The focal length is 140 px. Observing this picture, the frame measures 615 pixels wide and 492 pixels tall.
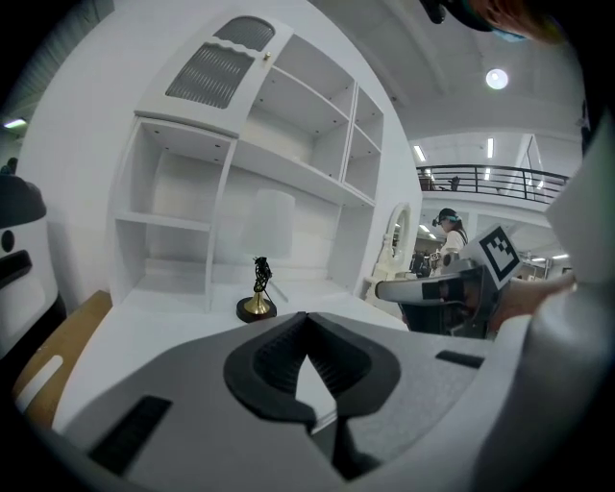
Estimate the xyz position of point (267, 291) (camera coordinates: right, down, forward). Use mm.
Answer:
(-175, 201, 598)

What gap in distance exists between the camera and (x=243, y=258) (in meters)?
0.628

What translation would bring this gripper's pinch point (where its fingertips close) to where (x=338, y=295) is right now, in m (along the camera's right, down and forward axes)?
(0.151, 0.208, 0.608)

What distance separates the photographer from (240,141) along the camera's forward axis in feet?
1.060

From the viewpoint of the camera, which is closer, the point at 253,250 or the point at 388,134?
the point at 253,250

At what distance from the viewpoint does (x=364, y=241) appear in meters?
0.751

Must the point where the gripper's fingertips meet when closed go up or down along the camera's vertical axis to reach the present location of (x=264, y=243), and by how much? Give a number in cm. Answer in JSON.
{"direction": "up", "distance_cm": 5.7}

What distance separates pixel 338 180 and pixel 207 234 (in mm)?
572

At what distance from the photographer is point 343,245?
0.856 m

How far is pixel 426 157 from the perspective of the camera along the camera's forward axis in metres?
3.333

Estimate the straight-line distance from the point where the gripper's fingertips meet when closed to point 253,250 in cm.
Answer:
28.9

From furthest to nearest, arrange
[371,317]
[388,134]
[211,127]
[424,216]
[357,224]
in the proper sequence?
[424,216] → [388,134] → [357,224] → [371,317] → [211,127]

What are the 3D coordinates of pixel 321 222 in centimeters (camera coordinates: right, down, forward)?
(7.8, -13.3, 83.9)

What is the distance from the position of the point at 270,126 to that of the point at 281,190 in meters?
0.312

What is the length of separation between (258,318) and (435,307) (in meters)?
0.420

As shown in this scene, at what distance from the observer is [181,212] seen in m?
0.438

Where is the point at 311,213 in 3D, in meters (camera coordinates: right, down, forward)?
(0.021, -0.174, 0.791)

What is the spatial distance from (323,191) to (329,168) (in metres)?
0.115

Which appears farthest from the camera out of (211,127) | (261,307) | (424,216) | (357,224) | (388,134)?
(424,216)

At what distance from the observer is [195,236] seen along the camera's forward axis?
1.616 feet

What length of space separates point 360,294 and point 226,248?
1163mm

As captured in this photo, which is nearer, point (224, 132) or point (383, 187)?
point (224, 132)

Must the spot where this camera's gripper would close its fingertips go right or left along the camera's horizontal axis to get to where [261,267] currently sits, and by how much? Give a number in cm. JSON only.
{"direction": "left", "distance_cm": 14.5}

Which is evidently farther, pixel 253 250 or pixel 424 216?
pixel 424 216

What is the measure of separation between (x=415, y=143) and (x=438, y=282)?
18.515ft

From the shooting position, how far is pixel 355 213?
2.653 feet

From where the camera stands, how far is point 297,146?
64.4cm
